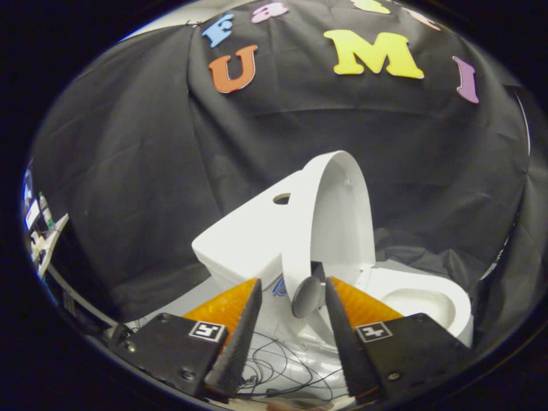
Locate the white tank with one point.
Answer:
(244, 240)

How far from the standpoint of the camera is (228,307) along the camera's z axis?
0.098m

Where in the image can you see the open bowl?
(423, 299)

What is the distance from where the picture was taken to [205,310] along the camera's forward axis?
0.302 ft

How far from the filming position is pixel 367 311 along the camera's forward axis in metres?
0.077

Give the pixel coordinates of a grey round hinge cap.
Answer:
(306, 297)

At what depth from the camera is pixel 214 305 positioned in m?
0.101

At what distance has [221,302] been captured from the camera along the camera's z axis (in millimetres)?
104
